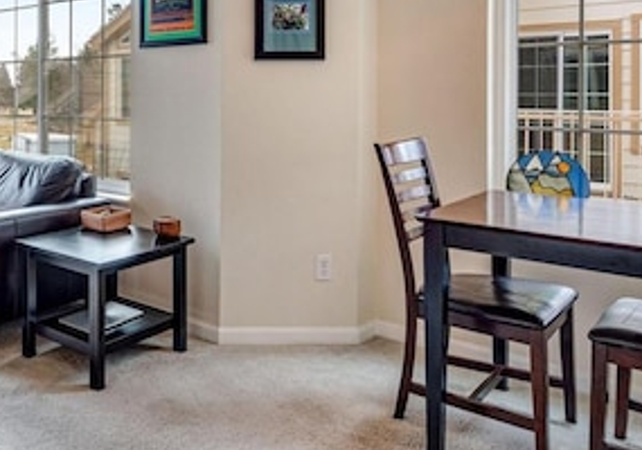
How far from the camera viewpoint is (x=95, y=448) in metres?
2.21

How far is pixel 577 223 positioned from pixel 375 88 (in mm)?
1286

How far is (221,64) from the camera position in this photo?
9.96ft

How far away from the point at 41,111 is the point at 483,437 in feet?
10.2

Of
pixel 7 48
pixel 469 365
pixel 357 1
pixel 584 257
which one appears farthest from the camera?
pixel 7 48

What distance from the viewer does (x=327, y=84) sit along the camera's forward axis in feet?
10.2

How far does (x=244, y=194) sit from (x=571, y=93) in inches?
56.7

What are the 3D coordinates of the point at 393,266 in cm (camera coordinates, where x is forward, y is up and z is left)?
(339, -18, -31)

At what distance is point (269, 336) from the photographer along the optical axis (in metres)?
3.23

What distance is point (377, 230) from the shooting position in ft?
11.1

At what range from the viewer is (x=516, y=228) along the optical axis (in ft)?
7.13

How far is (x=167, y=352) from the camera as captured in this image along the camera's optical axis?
9.99 feet

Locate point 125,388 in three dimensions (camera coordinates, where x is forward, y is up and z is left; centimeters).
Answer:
(265, -63, 77)

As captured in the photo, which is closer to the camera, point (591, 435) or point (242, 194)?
point (591, 435)

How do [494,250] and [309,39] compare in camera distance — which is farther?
[309,39]

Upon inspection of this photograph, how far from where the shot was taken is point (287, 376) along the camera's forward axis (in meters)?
2.89

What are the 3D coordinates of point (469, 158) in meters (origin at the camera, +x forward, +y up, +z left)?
(3.12, 0.31, -0.62)

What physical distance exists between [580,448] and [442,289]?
27.8 inches

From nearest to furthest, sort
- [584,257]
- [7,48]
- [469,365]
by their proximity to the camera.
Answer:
[584,257] → [469,365] → [7,48]

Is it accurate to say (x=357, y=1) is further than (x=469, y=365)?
Yes

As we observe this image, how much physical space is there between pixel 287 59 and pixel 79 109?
156 centimetres

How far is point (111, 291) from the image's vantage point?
11.2 ft

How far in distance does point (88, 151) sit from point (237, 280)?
1413mm
